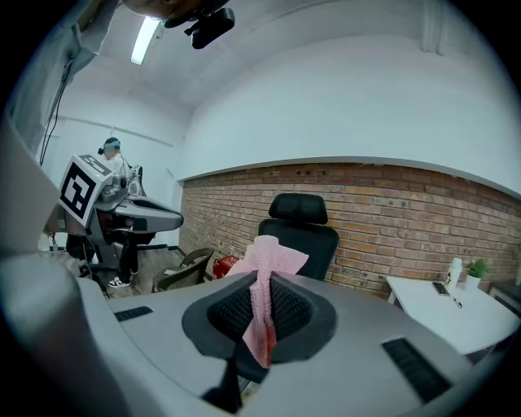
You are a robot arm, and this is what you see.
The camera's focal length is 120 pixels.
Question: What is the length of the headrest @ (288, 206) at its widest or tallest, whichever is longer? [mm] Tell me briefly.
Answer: My estimate is 387 mm.

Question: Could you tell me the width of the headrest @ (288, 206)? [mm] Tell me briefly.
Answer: Roughly 195 mm.

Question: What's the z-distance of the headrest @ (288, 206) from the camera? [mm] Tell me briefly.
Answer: The depth is 858 mm.

